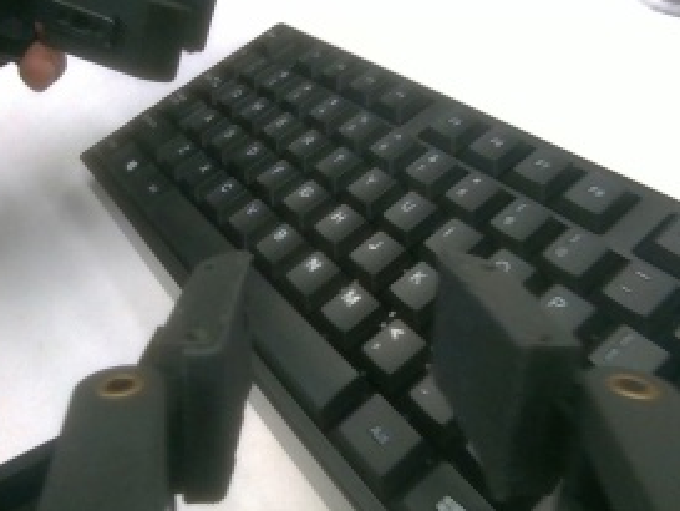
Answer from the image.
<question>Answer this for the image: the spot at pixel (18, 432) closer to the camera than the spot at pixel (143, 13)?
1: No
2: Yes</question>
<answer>1: No</answer>
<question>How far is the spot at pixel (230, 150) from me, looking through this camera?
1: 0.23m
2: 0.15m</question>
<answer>1: 0.23m</answer>
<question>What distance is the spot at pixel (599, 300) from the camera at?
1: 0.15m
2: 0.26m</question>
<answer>1: 0.15m</answer>
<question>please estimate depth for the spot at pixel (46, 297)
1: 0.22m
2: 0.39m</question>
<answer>1: 0.22m</answer>
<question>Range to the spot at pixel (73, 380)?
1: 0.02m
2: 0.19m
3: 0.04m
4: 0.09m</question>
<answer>2: 0.19m</answer>
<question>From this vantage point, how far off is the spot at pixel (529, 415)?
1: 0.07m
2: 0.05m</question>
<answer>1: 0.07m</answer>
